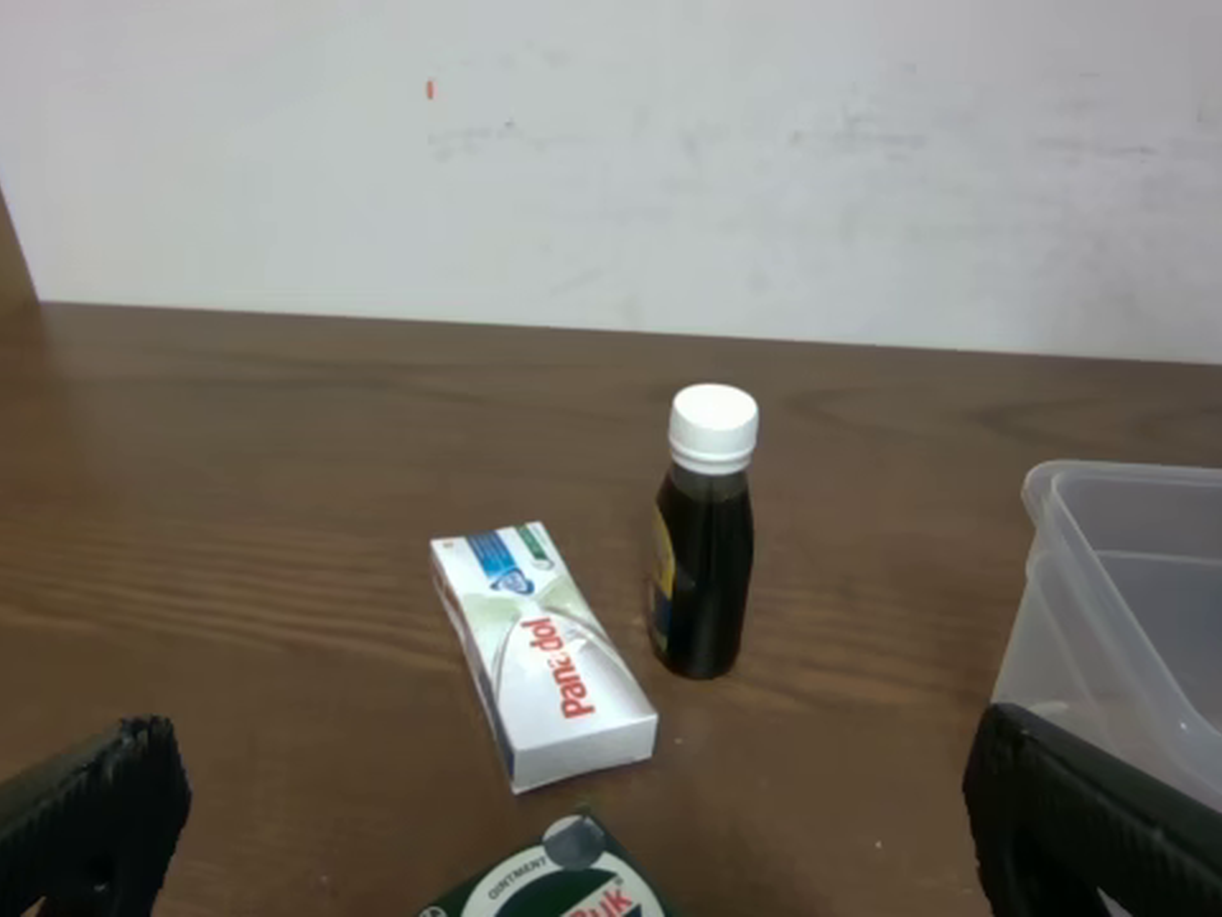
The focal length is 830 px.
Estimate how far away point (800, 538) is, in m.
0.400
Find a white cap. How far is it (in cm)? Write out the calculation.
Pixel: (716, 411)
Edges: (714, 385), (714, 475)
Size in the image = 475 - 385 = 90 px
Actual size ≈ 3.1 cm
Distance = focal length * actual size / size in the image = 830 * 3.1 / 90 = 28.6 cm
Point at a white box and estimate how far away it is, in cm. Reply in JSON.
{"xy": [568, 711], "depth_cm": 27.4}
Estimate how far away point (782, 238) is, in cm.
54.5
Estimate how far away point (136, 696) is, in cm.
31.5
